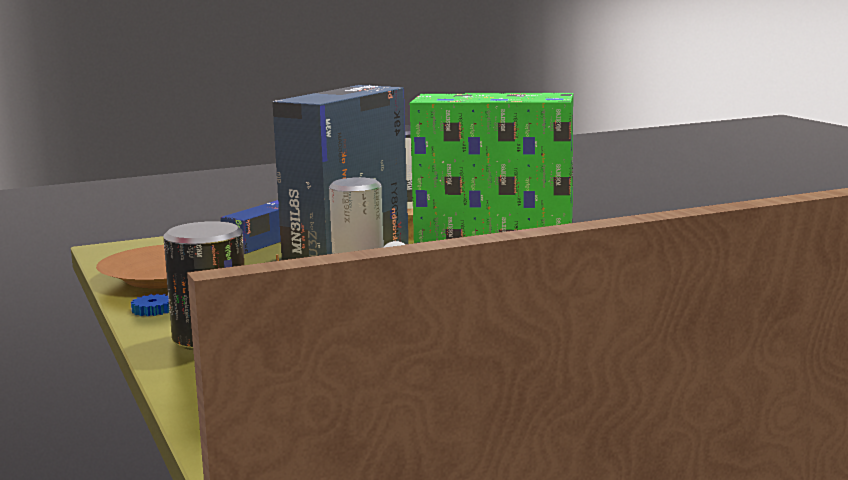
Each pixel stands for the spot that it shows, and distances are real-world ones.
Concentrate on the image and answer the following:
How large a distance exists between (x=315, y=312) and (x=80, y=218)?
447.0cm

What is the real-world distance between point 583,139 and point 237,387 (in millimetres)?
5989

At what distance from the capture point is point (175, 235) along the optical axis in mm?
1088

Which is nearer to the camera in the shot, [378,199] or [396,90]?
[378,199]

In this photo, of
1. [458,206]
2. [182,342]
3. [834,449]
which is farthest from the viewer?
[458,206]

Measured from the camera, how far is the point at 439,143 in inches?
45.86

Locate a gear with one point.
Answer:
(150,305)

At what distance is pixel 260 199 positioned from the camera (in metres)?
5.21

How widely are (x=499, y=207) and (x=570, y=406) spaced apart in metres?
0.42

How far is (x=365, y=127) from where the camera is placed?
133.7cm

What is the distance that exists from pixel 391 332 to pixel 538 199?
480mm

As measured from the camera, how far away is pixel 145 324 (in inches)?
46.69

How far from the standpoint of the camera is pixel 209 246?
1.08m

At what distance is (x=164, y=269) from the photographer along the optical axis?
1.37 m

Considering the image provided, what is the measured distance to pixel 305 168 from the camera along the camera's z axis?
1294 mm

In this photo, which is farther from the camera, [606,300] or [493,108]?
[493,108]

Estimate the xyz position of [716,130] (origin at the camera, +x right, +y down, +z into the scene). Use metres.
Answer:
(1.688, -0.632, 6.731)

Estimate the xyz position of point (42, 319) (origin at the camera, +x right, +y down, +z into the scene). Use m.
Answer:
(-1.172, 0.244, 3.584)
